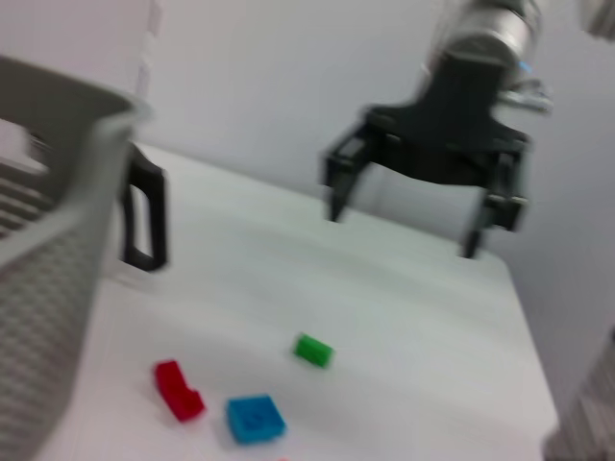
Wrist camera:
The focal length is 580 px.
Prompt: At what distance from the camera does the surface at 106,328 appear? (in m)
Response: 0.454

Prompt: At what distance from the camera does the surface at 570,287 appear? (in m)
Response: 0.881

Prompt: At what distance from the camera does the surface at 514,400 appear? (in m)
Response: 0.507

Prompt: At what distance from the camera does the surface at 205,45 appear? (in m)
Response: 0.851

Prompt: At what distance from the camera does the surface at 416,436 appear? (in m)
Response: 0.429

Prompt: At what distance from the camera does the surface at 171,16 appear? (in m)
Response: 0.844

